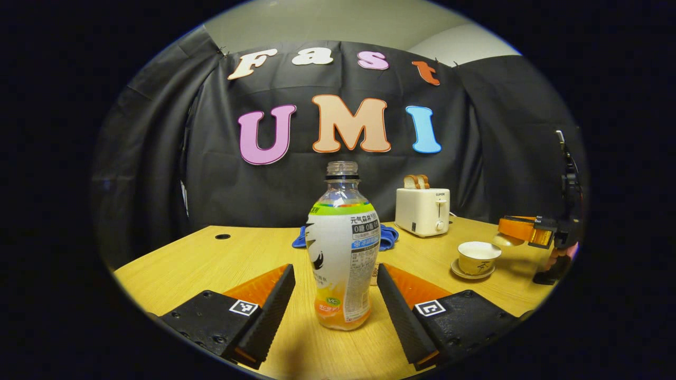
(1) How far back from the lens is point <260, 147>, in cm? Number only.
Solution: 69.5
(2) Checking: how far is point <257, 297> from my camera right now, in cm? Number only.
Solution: 8.3
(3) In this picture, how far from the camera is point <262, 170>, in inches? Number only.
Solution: 27.6
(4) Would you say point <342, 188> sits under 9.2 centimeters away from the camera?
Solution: Nope
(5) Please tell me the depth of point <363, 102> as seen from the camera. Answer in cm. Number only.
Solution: 72.2
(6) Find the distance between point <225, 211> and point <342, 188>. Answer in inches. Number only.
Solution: 29.1
